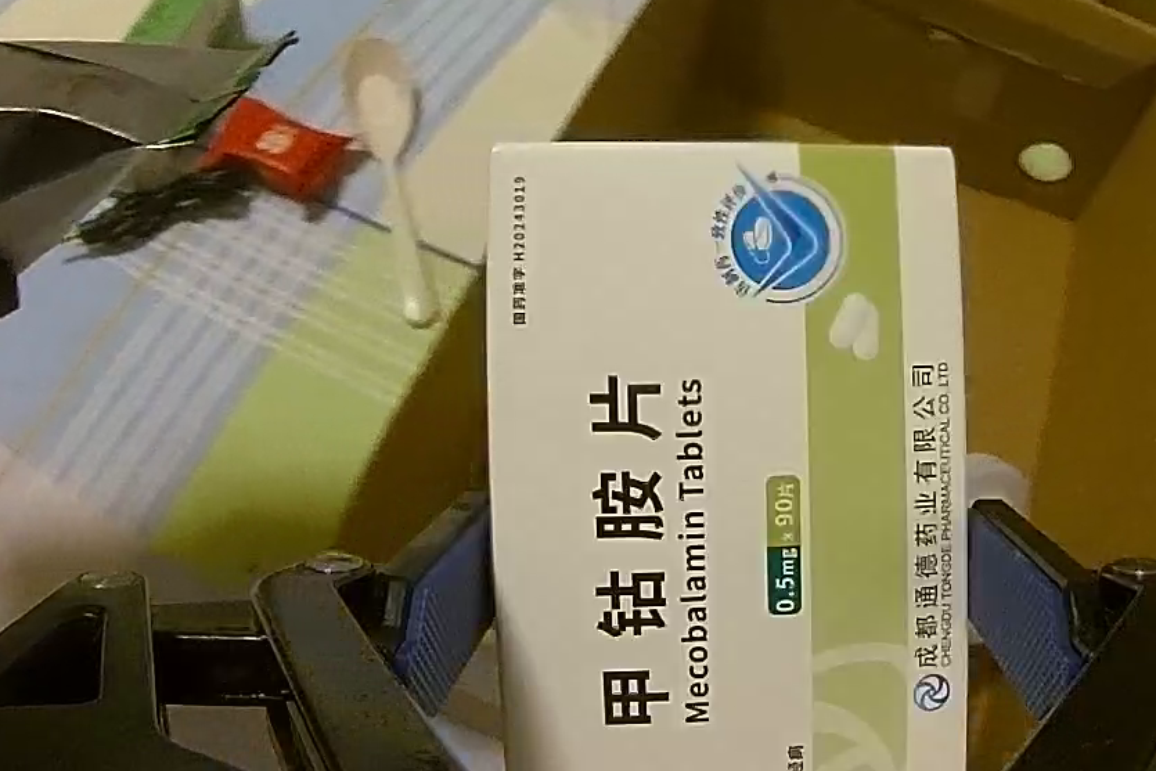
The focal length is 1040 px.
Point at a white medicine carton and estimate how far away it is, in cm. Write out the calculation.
Pixel: (724, 334)
Edges: (491, 489), (962, 485)
Apparent size = sqrt((962 - 491)^2 + (489 - 485)^2) = 471 px
Physical size ≈ 6.3 cm
Depth = focal length * physical size / apparent size = 1040 * 6.3 / 471 = 13.9 cm
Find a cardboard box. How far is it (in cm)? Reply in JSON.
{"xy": [809, 21], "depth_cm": 47.5}
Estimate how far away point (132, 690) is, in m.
0.065
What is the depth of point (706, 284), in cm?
13.6
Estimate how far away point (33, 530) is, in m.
0.334
